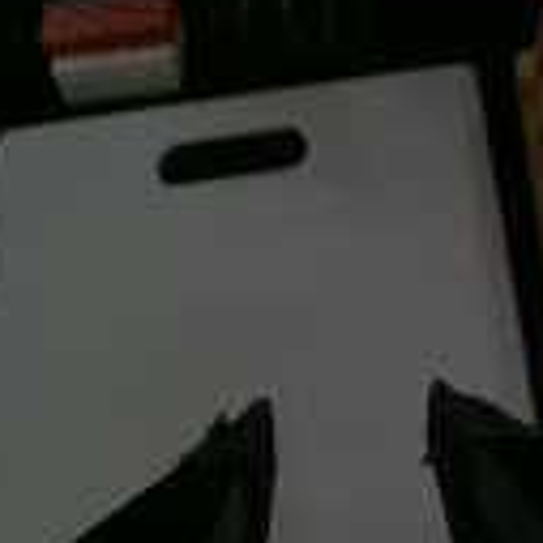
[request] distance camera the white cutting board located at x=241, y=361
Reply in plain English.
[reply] I'd estimate 0.306 m.
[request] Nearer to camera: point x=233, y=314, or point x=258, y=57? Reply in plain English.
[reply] Point x=233, y=314, by the look of it.
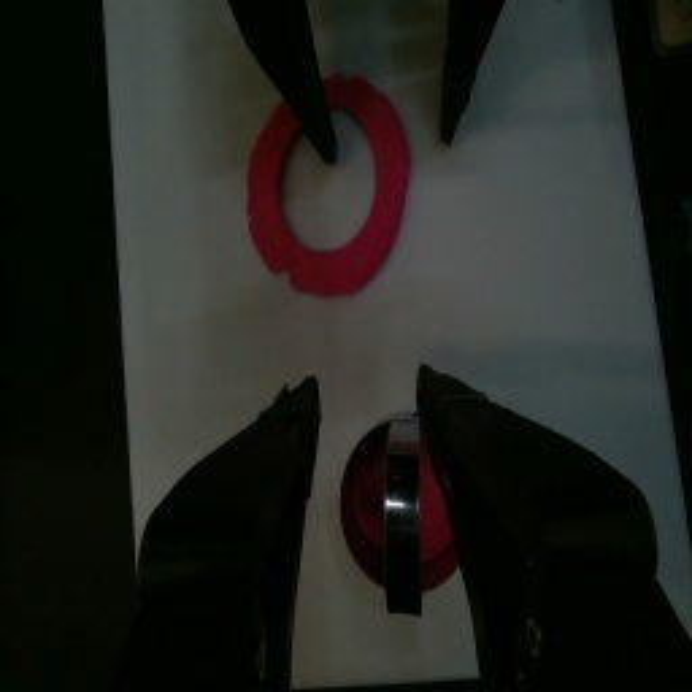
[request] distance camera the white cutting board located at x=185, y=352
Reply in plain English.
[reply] I'd estimate 0.221 m.
